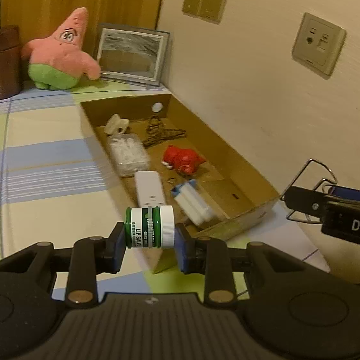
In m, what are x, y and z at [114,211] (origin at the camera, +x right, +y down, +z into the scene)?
(-0.094, 0.046, 0.337)

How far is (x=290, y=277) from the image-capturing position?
68mm

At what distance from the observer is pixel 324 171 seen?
1.140 feet

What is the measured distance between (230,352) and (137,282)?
0.249m

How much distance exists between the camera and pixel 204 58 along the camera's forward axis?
0.544m

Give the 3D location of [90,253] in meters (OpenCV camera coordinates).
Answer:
(-0.034, 0.029, 0.086)

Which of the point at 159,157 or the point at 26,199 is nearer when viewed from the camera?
the point at 26,199

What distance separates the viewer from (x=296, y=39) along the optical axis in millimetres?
322

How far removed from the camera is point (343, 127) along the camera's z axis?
0.987ft

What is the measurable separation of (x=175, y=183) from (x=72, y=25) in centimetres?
51.2

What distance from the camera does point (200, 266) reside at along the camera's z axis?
103mm

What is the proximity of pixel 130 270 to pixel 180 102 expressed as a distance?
36.6 cm

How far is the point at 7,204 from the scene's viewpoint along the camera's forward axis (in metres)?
0.289

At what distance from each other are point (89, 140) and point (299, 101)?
1.246 feet

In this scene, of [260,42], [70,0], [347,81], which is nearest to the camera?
[347,81]

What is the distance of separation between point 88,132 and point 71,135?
2.90 inches

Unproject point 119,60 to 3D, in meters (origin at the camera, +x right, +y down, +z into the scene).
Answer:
(-0.174, -0.355, 0.635)

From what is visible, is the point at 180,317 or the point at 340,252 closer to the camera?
the point at 180,317

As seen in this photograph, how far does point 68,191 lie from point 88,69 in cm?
38.9

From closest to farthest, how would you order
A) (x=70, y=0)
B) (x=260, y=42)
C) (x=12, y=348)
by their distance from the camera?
(x=12, y=348) → (x=260, y=42) → (x=70, y=0)

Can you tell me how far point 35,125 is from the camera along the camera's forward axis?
43.7 cm

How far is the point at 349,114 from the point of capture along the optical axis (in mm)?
288

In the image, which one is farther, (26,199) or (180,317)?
(26,199)
